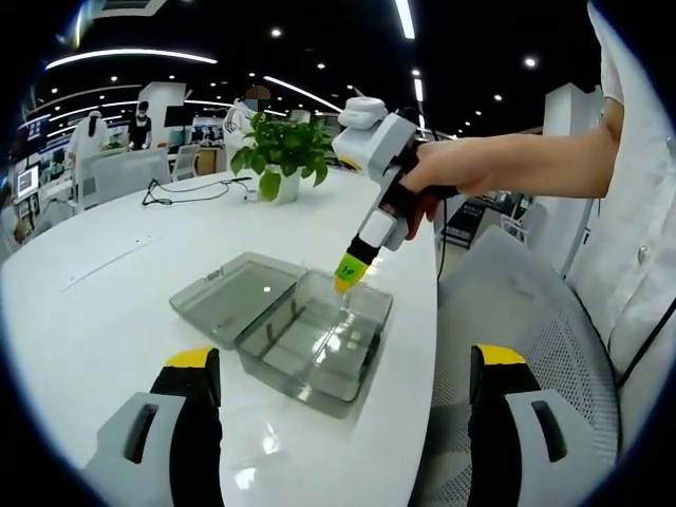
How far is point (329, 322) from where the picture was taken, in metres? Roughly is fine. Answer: roughly 0.27 metres
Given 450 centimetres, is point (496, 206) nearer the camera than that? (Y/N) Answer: Y
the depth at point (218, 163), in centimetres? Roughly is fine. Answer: roughly 374 centimetres
